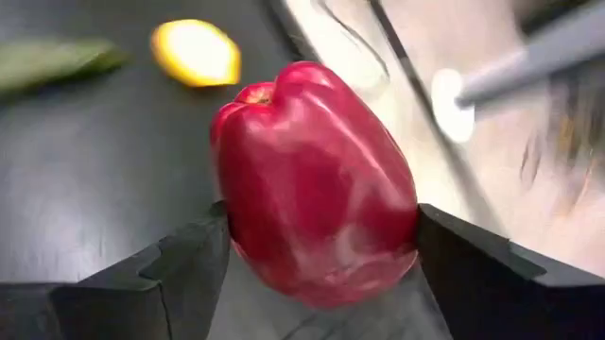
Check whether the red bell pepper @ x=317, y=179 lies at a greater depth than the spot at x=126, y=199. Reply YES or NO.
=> NO
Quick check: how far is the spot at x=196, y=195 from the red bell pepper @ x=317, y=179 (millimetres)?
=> 230 millimetres
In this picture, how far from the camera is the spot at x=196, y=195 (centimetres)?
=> 29.7 centimetres
